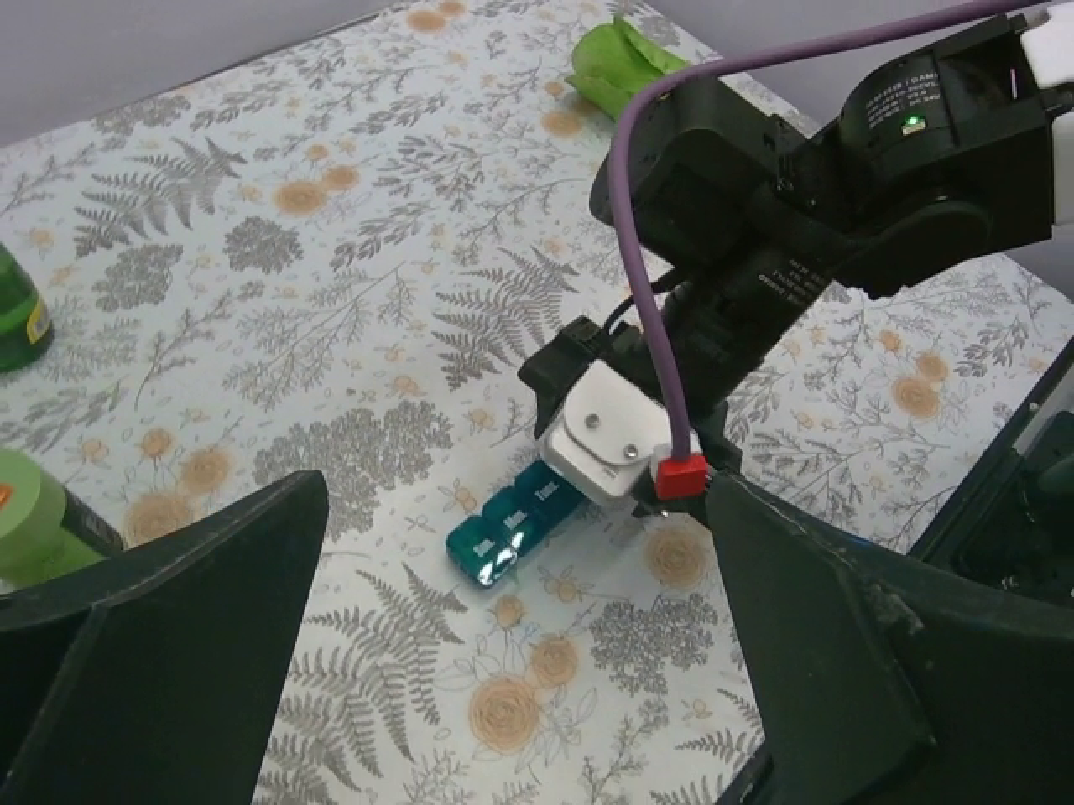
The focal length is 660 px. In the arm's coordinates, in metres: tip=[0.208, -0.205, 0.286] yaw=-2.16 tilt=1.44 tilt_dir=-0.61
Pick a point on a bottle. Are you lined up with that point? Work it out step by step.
Bottle: pixel (27, 334)
Going straight down, the gripper lands at: (445, 686)
Error right in the image ≈ -0.284 m
Error up in the image ≈ 0.195 m
Image right, in the arm's axes = (cos(yaw), sin(yaw)) = (cos(-2.16), sin(-2.16)) = (-0.556, -0.831)
Image up, in the arm's axes = (-sin(yaw), cos(yaw)) = (0.831, -0.556)
Move = error right × image right + error up × image up = -0.284 × (-0.556, -0.831) + 0.195 × (0.831, -0.556) = (0.320, 0.128) m
Goal = tip + move = (0.208, -0.205) + (0.320, 0.128) = (0.528, -0.077) m
Length of the move = √(0.320² + 0.128²) = 0.345 m
Lined up (within 0.02 m)? 0.345 ≥ 0.02, so no
